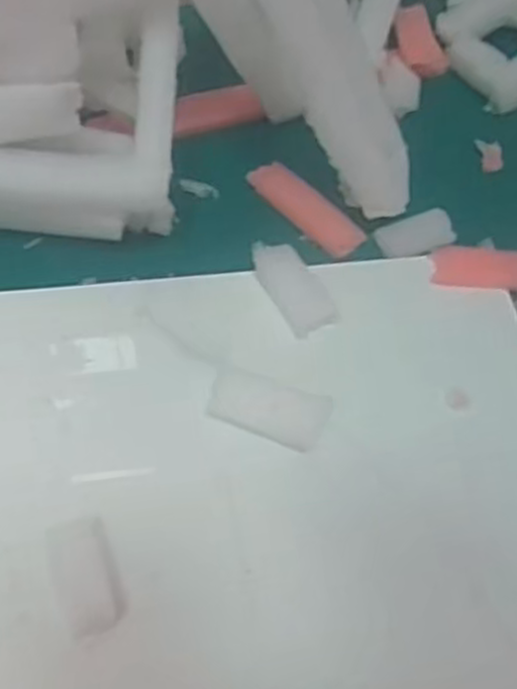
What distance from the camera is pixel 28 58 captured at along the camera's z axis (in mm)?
431

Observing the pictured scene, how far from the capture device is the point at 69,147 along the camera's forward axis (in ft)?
1.505

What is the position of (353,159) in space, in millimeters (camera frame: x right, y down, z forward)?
(58, -115, 507)

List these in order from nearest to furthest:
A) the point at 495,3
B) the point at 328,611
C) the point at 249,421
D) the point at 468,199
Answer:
the point at 328,611 < the point at 249,421 < the point at 468,199 < the point at 495,3

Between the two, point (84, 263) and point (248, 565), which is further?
point (84, 263)

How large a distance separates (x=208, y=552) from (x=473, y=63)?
1.443 ft

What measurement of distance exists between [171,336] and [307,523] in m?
0.138

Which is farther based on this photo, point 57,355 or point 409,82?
point 409,82

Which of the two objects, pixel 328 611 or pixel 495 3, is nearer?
pixel 328 611

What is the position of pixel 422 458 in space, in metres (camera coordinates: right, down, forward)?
(0.094, 0.066, 0.457)

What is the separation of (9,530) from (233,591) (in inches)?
4.85

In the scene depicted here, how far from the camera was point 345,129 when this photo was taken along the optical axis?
0.497 m

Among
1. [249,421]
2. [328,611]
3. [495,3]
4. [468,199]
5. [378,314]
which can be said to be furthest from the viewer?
[495,3]

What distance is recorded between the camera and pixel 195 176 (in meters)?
0.550

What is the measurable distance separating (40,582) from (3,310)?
17.0 cm

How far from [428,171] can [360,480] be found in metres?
0.262

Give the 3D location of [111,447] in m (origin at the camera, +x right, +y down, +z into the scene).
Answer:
(-0.084, 0.059, 0.437)

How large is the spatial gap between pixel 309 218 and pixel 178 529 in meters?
0.240

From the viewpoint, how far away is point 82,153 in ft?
1.510

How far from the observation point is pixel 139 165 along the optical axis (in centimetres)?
46.3

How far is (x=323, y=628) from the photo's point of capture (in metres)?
0.399

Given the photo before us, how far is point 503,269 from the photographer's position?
1.768 ft

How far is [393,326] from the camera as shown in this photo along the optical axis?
501mm
